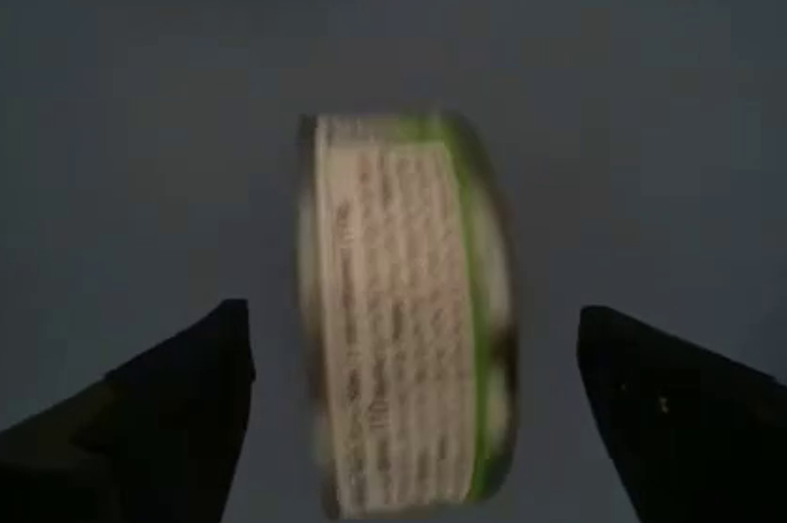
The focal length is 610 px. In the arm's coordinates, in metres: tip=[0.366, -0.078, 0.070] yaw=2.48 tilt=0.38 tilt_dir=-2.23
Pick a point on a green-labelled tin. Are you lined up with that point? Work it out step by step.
Green-labelled tin: at (407, 311)
Where the gripper would land: (429, 337)
Error right in the picture ≈ -0.004 m
Error up in the picture ≈ 0.006 m
Picture right, in the arm's axes = (cos(yaw), sin(yaw)) = (cos(2.48), sin(2.48)) = (-0.789, 0.614)
Picture up, in the arm's axes = (-sin(yaw), cos(yaw)) = (-0.614, -0.789)
Move = error right · picture right + error up · picture up = -0.004 · (-0.789, 0.614) + 0.006 · (-0.614, -0.789) = (-0.001, -0.007) m
Goal = tip + move = (0.366, -0.078) + (-0.001, -0.007) = (0.365, -0.085) m
Length of the move = √((-0.001)² + (-0.007)²) = 0.007 m
Lined up (within 0.02 m)? 0.007 < 0.02, so yes
